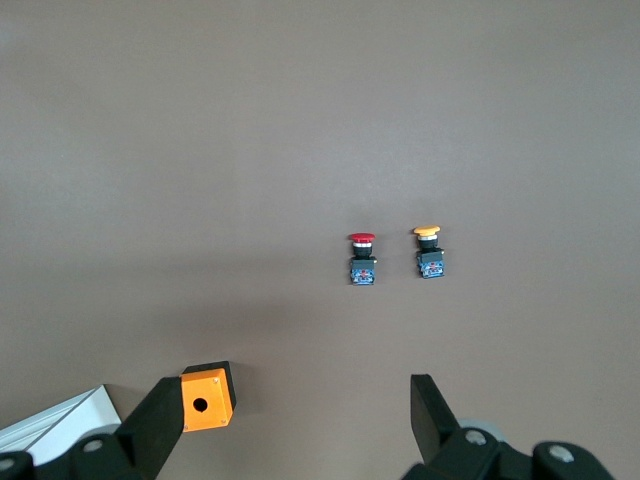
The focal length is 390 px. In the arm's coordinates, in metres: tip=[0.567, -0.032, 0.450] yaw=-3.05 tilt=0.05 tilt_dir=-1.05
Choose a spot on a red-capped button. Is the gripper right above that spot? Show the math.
Red-capped button: at (358, 237)
Going straight down, the gripper lands at: (318, 258)
Offset right in the picture ≈ 0.061 m
Offset up in the picture ≈ 0.035 m
Picture right, in the arm's axes = (cos(yaw), sin(yaw)) = (cos(-3.05), sin(-3.05)) = (-0.996, -0.091)
Picture up, in the arm's axes = (-sin(yaw), cos(yaw)) = (0.091, -0.996)
Move = offset right × picture right + offset up × picture up = 0.061 × (-0.996, -0.091) + 0.035 × (0.091, -0.996) = (-0.058, -0.040) m
New position = tip + move = (0.567, -0.032) + (-0.058, -0.040) = (0.509, -0.072) m
Distance to move = √((-0.058)² + (-0.040)²) = 0.070 m
Lined up (within 0.02 m)? 0.070 ≥ 0.02, so no
